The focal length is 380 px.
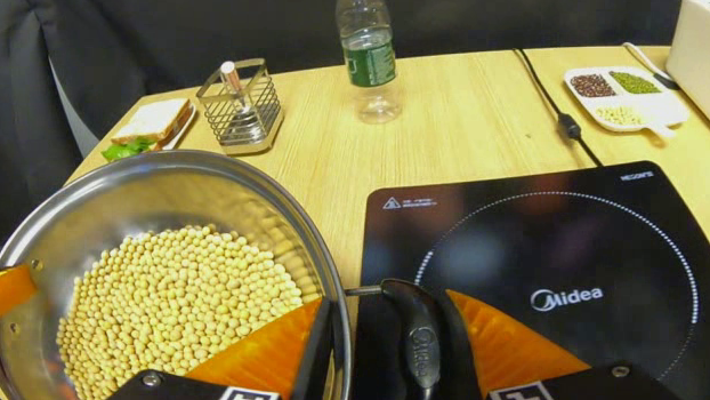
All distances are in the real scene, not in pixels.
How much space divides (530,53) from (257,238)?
22.00 inches

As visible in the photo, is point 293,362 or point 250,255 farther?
point 250,255

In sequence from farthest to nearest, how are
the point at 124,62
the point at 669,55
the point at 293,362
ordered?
the point at 124,62, the point at 669,55, the point at 293,362

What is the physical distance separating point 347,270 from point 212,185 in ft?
0.49

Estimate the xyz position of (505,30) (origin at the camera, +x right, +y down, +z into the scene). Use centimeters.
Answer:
(27.3, -34.0, 55.7)

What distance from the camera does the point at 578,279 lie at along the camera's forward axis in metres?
0.20

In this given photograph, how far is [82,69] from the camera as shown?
63.0 centimetres

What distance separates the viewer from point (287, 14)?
0.57m

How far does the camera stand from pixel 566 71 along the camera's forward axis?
17.10 inches

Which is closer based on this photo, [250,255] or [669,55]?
[250,255]

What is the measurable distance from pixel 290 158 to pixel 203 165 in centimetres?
24.0

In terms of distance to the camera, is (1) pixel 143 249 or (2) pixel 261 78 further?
(2) pixel 261 78

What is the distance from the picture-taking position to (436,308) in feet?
0.43

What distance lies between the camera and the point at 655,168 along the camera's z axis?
9.51 inches

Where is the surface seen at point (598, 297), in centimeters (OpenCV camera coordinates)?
(15.0, 7.9, 18.9)

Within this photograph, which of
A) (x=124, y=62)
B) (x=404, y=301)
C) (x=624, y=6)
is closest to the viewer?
(x=404, y=301)

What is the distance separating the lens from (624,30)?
503 mm

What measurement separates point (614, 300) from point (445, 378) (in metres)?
0.16

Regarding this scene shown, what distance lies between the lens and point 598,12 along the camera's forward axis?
48.8cm

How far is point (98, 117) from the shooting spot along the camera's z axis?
2.357 feet

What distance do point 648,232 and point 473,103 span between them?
0.31m

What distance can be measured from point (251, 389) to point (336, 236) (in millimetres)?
257

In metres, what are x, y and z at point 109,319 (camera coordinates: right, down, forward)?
(-0.170, 0.103, 0.200)
